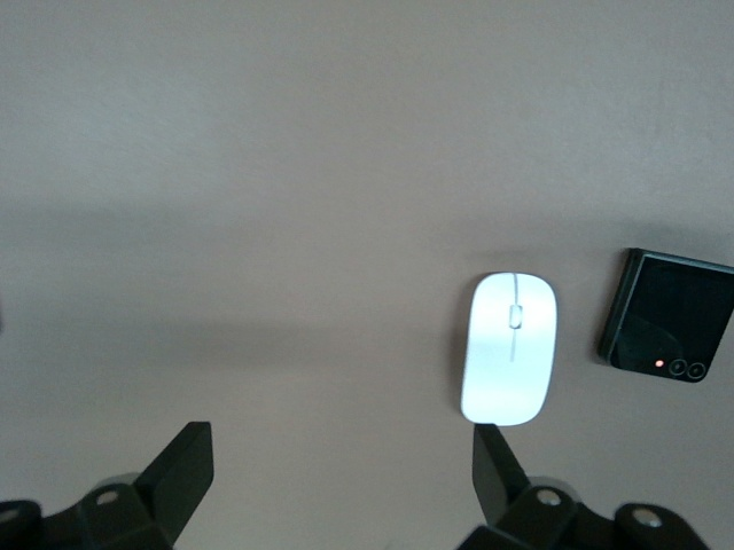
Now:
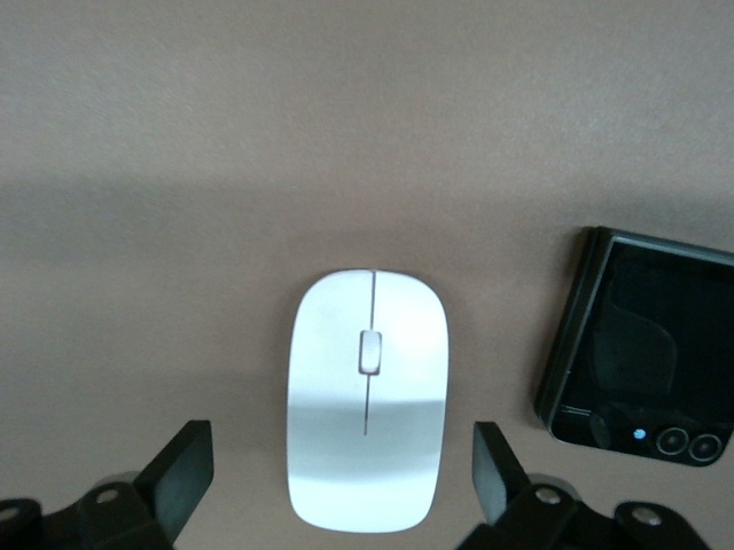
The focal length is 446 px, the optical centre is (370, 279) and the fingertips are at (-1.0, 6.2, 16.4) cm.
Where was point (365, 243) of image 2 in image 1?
[507, 257]
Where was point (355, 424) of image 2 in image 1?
[505, 354]
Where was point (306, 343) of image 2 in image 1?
[480, 310]
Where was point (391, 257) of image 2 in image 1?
[521, 265]
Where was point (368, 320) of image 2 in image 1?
[514, 299]
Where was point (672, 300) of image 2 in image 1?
[677, 288]
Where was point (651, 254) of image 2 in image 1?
[666, 264]
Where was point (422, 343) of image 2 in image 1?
[543, 312]
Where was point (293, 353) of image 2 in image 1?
[472, 315]
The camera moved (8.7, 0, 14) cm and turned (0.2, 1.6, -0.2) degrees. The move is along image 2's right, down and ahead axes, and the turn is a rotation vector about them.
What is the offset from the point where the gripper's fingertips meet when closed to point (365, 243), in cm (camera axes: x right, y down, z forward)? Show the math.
Same point in image 1: (507, 257)
Lens distortion: small
Corrected for the turn = (507, 257) rotated by (-0.2, -1.6, 0.2) degrees = (494, 259)
Parallax in x = 494 − 365 = 129 px
Pixels from centre = 494 − 370 = 124 px
Depth = (focal length × move right − pixels from centre × move ahead) / parallax = (446 × 8.7 − 124 × 14) / 129 = (3880.2 − 1736) / 129 = 2144.2 / 129 = 16.6 cm
Right of the camera = (x − centre x) × depth / focal length = (365 − 370) × 16.6 / 446 = -0.2 cm
Down from the camera = (y − centre y) × depth / focal length = (243 − 279) × 16.6 / 446 = -1.3 cm
From the fingertips = (right, down, depth) − fingertips = (-0.2, -1.3, 16.6) − (-1.0, 6.2, 16.4) = (0.8, -7.5, 0.2) cm
Is that point where the fingertips would close? no
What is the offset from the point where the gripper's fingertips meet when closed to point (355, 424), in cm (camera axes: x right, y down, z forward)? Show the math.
Same point in image 1: (505, 354)
Lens distortion: small
Corrected for the turn = (505, 354) rotated by (-0.2, -1.6, 0.2) degrees = (491, 355)
Parallax in x = 491 − 355 = 136 px
Pixels from centre = 491 − 370 = 121 px
Depth = (focal length × move right − pixels from centre × move ahead) / parallax = (446 × 8.7 − 121 × 14) / 136 = (3880.2 − 1694) / 136 = 2186.2 / 136 = 16.1 cm
Right of the camera = (x − centre x) × depth / focal length = (355 − 370) × 16.1 / 446 = -0.5 cm
Down from the camera = (y − centre y) × depth / focal length = (424 − 279) × 16.1 / 446 = 5.2 cm
From the fingertips = (right, down, depth) − fingertips = (-0.5, 5.2, 16.1) − (-1.0, 6.2, 16.4) = (0.5, -1.0, -0.3) cm
Is that point where the fingertips would close? maybe
